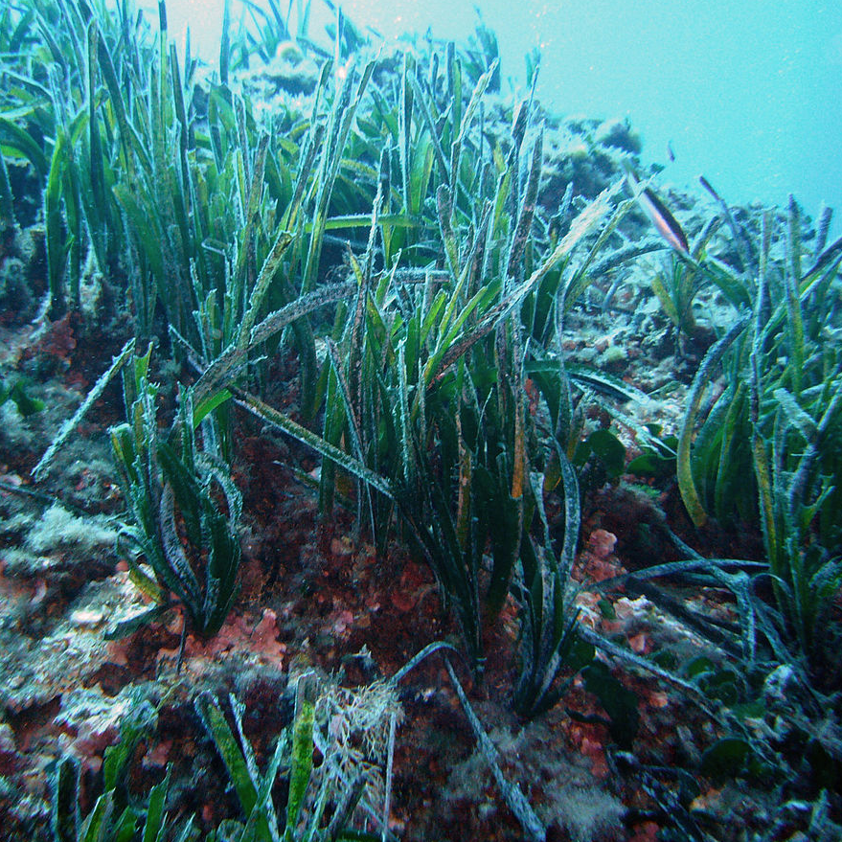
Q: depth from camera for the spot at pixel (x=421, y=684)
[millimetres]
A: Its depth is about 448 mm.
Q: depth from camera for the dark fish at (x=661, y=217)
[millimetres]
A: Its depth is about 668 mm.
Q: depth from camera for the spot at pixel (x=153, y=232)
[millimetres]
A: Its depth is about 616 mm.
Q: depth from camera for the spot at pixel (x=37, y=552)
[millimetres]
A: Its depth is about 494 mm.
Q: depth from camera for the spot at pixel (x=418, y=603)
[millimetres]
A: Its depth is about 486 mm.
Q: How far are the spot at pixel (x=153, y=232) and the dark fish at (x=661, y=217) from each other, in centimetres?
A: I'd say 56.0 cm.
